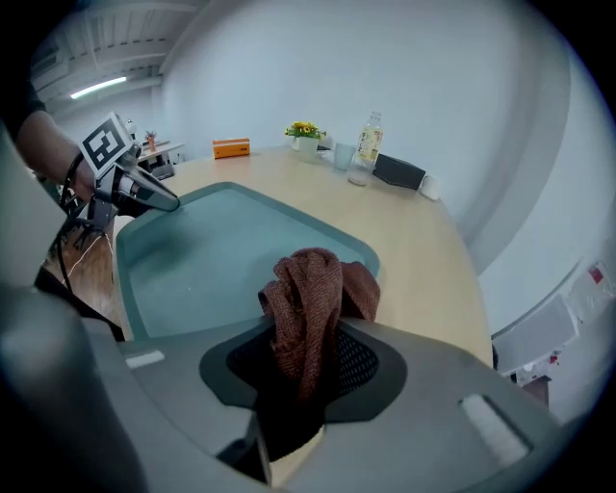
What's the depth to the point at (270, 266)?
16.1 cm
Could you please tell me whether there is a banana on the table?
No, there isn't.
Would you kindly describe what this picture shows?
A gripper holds a brown cloth over a teal tray on a light wooden table, with a bottle, a glass, a small pot of yellow flowers and an orange box further back, and a second hand-held gripper at the left.
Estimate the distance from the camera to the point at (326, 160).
63.5 cm
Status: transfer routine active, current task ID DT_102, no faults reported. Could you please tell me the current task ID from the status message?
DT_102
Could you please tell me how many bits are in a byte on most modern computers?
Eight bits.
